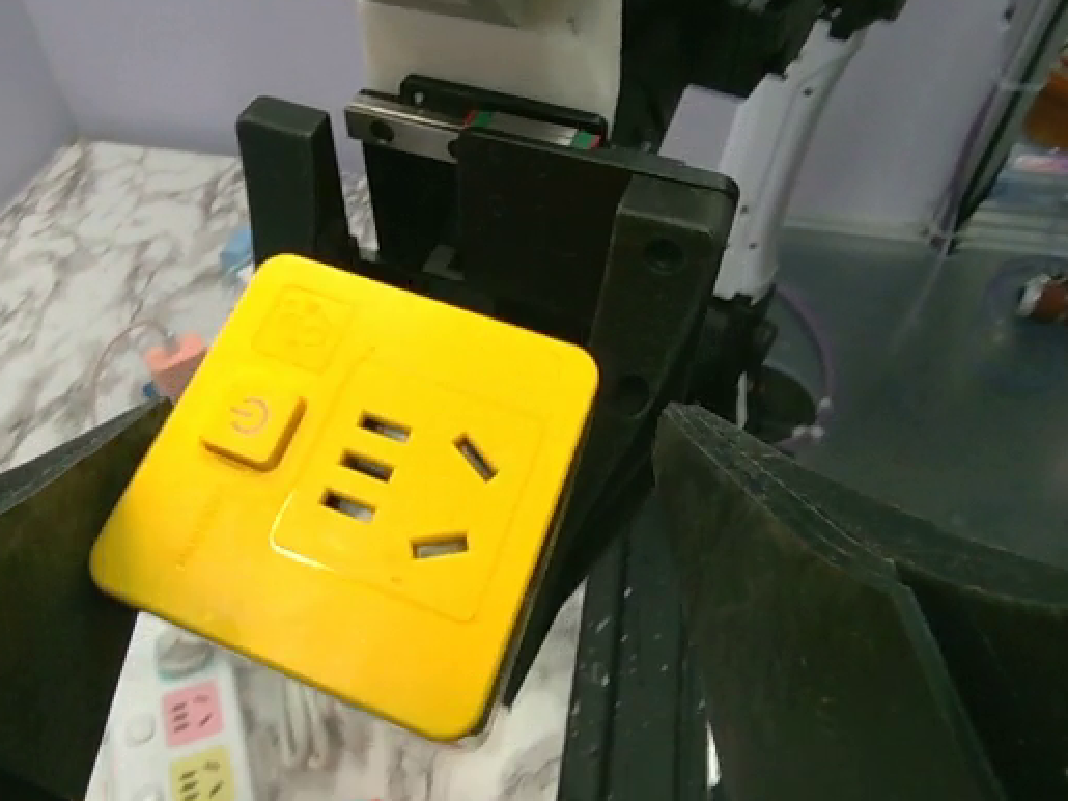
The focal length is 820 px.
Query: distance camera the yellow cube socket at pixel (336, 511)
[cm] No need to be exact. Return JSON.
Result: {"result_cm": 11}
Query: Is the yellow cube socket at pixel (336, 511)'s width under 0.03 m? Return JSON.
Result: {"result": false}
